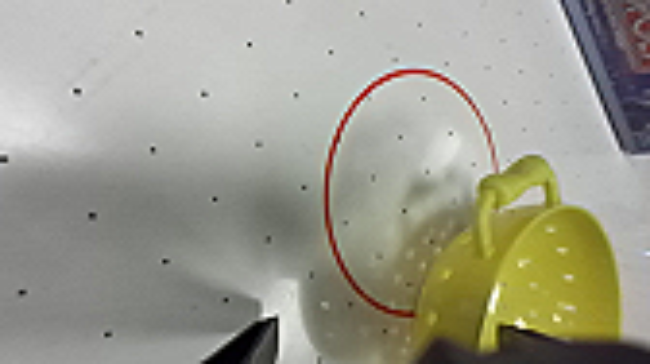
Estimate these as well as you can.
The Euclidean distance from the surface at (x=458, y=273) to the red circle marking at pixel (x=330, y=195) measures 6 centimetres.
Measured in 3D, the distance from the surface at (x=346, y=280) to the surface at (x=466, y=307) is 5 centimetres.
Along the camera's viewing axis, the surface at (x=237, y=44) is 13 centimetres out.
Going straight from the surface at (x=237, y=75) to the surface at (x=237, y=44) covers 1 centimetre.
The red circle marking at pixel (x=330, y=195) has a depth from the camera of 15 centimetres.
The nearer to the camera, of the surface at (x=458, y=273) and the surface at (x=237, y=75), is the surface at (x=237, y=75).
